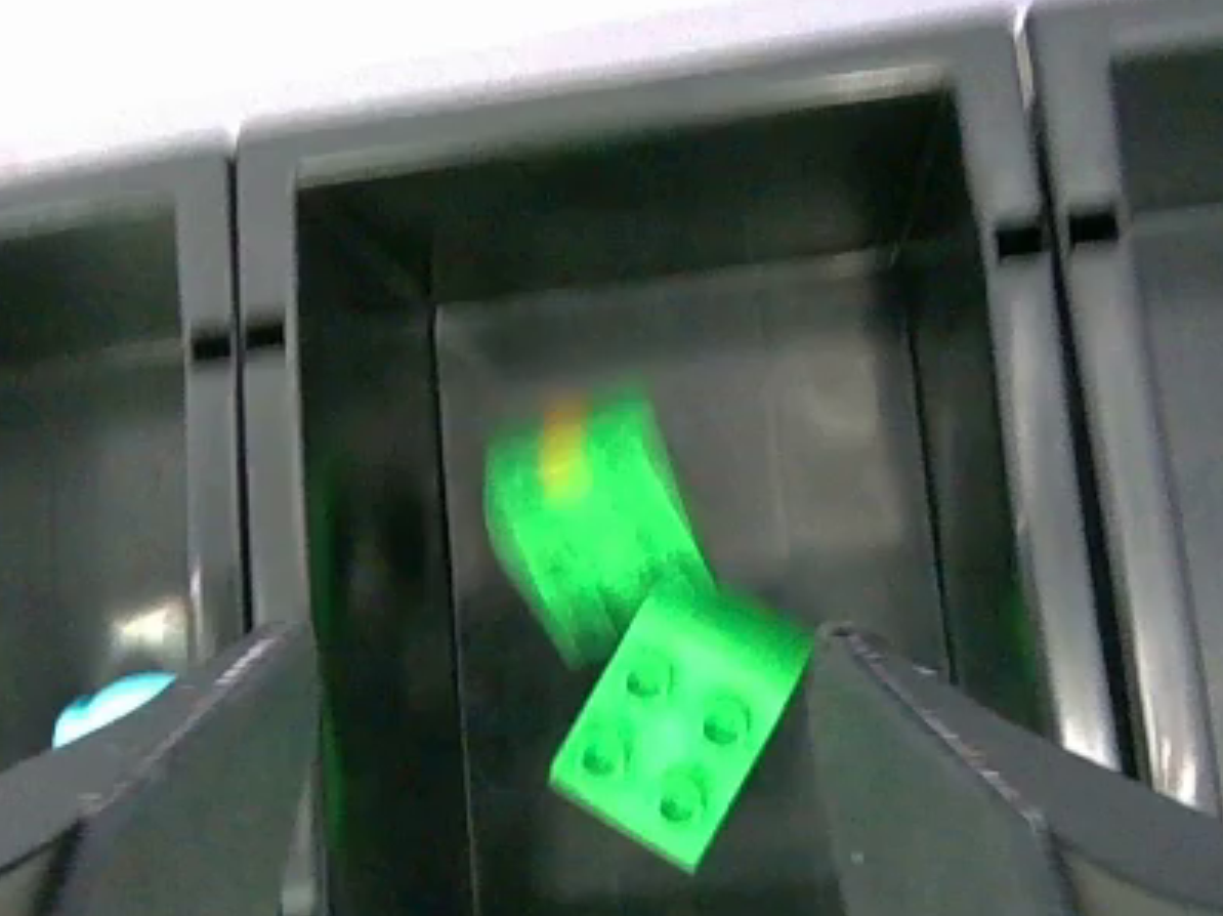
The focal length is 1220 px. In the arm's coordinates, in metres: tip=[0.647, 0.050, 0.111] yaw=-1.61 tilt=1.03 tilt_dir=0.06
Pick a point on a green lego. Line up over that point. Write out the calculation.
Green lego: at (680, 723)
Spot straight below the gripper: (633, 660)
Offset right in the image ~ 0.008 m
Offset up in the image ~ -0.012 m
Image right, in the arm's axes = (cos(yaw), sin(yaw)) = (cos(-1.61), sin(-1.61)) = (-0.039, -0.999)
Image up, in the arm's axes = (-sin(yaw), cos(yaw)) = (0.999, -0.039)
Move = offset right * image right + offset up * image up = 0.008 * (-0.039, -0.999) + (-0.012) * (0.999, -0.039) = (-0.012, -0.008) m
Goal = tip + move = (0.647, 0.050) + (-0.012, -0.008) = (0.635, 0.042) m
Length of the move = sqrt((-0.012)**2 + (-0.008)**2) = 0.014 m
Lined up to begin with (within 0.02 m)? 0.014 < 0.02, so yes
